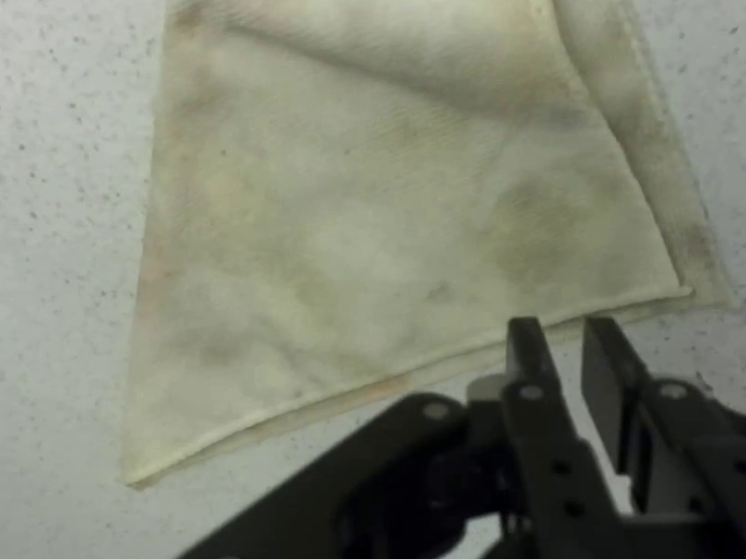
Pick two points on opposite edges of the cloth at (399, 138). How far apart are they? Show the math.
Physical span: about 18.7 cm
Opposite edges: (148, 216), (645, 62)
Span in the image = sqrt((645 - 148)^2 + (216 - 62)^2) = 520 px
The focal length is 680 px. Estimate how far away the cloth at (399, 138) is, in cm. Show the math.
Distance from the camera = focal length * physical span / span in the image = 680 * 18.7 / 520 = 24.5 cm
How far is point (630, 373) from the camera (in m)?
0.14
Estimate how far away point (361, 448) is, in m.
0.11
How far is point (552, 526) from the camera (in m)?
0.09
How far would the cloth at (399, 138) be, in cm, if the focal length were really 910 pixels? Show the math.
Distance from the camera = focal length * physical span / span in the image = 910 * 18.7 / 520 = 32.7 cm
